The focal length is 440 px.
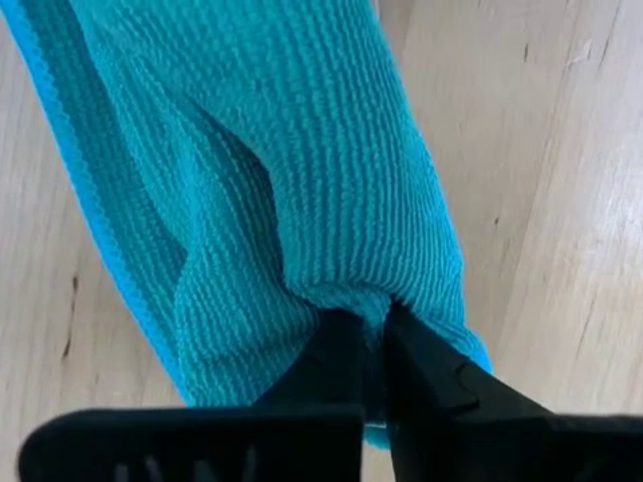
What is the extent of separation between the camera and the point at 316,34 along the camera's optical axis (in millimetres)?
97

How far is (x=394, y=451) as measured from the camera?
0.276 ft

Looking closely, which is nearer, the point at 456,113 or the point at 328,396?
the point at 328,396

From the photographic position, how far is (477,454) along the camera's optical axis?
1.84 inches

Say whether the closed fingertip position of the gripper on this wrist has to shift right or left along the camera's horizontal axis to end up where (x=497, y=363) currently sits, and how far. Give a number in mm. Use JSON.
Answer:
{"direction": "right", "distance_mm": 36}

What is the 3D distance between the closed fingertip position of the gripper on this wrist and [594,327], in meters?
0.07

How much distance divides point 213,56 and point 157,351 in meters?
0.07

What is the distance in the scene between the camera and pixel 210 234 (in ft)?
0.33

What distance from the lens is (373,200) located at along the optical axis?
101 mm

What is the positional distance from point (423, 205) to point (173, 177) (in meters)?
0.06

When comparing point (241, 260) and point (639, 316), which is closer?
point (241, 260)

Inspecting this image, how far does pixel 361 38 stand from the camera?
0.10 meters

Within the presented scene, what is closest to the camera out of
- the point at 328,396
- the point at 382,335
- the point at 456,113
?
the point at 328,396

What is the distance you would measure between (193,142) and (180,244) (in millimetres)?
25

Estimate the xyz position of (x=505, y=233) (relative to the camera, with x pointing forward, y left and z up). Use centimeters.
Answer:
(11.2, -4.8, 0.2)

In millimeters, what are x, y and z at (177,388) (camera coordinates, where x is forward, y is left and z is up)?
(108, 36, -37)

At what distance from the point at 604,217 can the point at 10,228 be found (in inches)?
5.78

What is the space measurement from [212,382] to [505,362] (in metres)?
0.08

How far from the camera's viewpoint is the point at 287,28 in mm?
96

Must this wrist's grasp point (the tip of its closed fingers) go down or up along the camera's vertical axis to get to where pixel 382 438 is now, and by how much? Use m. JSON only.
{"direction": "down", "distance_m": 0.029}

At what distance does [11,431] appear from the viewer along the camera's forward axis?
100 mm

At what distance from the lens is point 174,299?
106 mm

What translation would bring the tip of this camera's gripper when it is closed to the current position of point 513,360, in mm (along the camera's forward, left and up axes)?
(8, -41, -13)

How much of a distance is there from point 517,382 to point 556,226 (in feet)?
0.14

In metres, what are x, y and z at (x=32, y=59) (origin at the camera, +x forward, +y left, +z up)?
(0.095, 0.062, 0.039)

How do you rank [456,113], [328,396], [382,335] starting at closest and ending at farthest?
1. [328,396]
2. [382,335]
3. [456,113]
